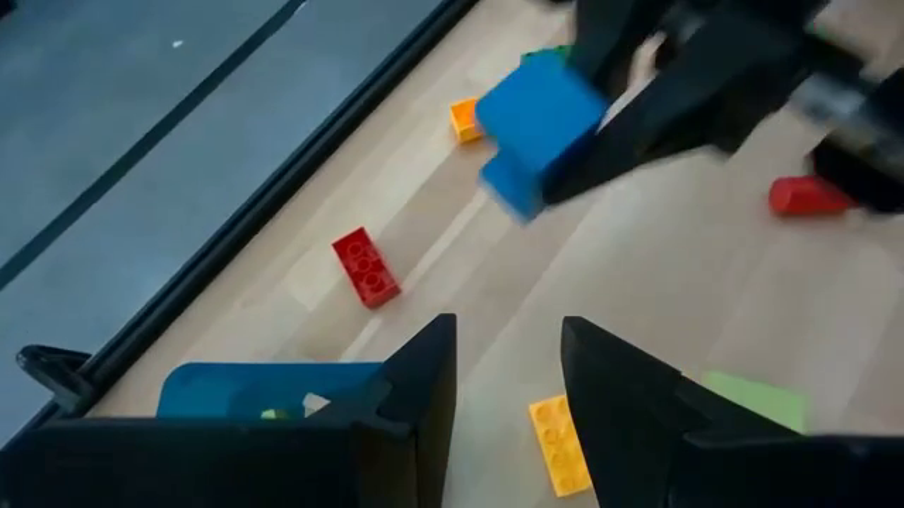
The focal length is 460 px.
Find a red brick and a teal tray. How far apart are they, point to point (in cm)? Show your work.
Red brick: at (366, 268), depth ≈ 38.5 cm
Teal tray: at (269, 388), depth ≈ 34.9 cm
Offset in the image plane ≈ 11.4 cm
Depth offset = 38.5 - 34.9 = 3.6 cm
Distance = sqrt(offset in the image plane^2 + depth offset^2) = sqrt(11.4^2 + 3.6^2) = 12.0 cm
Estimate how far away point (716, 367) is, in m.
0.347
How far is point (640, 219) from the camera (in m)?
0.400
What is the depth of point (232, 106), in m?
1.582
